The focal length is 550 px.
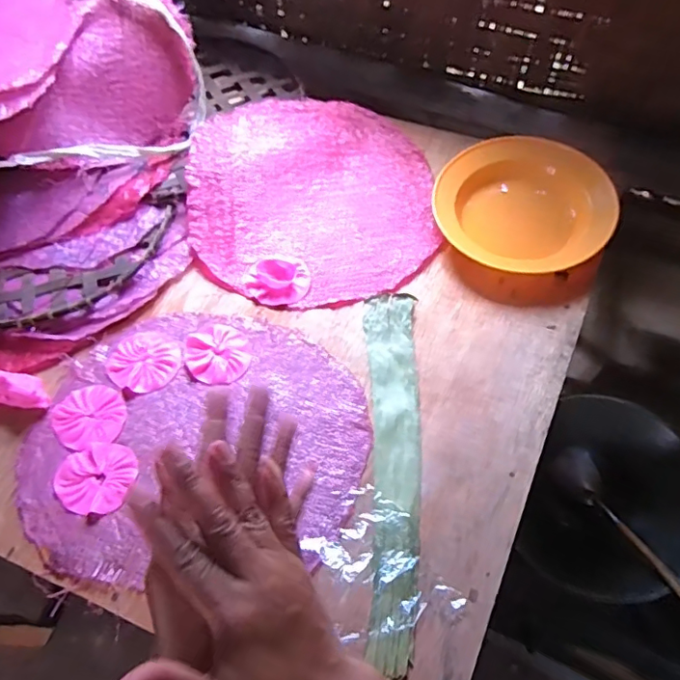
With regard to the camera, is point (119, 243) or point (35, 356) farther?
point (119, 243)

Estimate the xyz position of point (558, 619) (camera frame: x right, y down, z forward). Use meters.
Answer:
(0.354, 0.453, 0.816)

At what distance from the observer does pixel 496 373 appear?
61.0 centimetres

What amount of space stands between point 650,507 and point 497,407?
14.35 inches

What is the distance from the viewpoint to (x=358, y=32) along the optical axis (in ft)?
3.24

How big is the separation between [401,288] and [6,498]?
49.5 cm

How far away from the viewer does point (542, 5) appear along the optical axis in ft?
2.65

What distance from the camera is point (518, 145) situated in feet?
2.40

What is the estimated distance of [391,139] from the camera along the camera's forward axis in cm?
82.4

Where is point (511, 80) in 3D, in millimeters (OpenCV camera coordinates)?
(266, -388, 896)

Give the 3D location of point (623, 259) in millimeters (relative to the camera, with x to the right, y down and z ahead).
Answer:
(478, -127, 931)

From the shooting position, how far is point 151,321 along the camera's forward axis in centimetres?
67.4

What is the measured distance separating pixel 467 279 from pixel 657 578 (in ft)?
1.59

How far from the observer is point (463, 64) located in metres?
0.92

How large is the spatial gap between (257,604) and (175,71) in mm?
737

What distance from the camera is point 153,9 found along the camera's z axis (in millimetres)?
764

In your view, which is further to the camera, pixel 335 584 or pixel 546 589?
pixel 546 589

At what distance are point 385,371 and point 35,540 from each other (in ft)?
1.32

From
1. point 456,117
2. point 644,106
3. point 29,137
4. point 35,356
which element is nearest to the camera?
point 35,356

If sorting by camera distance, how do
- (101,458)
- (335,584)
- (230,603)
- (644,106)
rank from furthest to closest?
1. (644,106)
2. (101,458)
3. (335,584)
4. (230,603)

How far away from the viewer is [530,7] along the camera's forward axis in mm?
811

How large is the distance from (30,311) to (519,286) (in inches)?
23.03

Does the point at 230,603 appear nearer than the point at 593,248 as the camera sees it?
Yes
